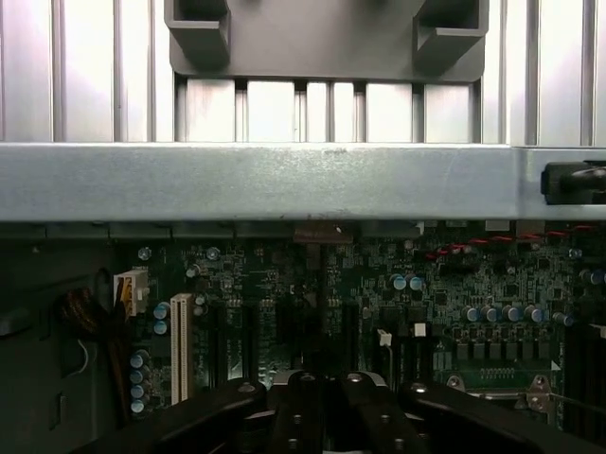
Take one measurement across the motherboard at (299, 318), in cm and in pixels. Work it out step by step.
Actual span ~ 28.0 cm
Opposite edges: (131, 321), (575, 314)
Span in the image = sqrt((575 - 131)**2 + (321 - 314)**2) = 444 px
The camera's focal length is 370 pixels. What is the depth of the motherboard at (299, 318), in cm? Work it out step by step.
Depth = focal length * actual span / span in the image = 370 * 28.0 / 444 = 23.3 cm
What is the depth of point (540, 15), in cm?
25.5
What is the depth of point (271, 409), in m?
0.098
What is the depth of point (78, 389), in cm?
18.6
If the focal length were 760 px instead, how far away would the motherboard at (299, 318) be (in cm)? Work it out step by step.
Depth = focal length * actual span / span in the image = 760 * 28.0 / 444 = 47.9 cm
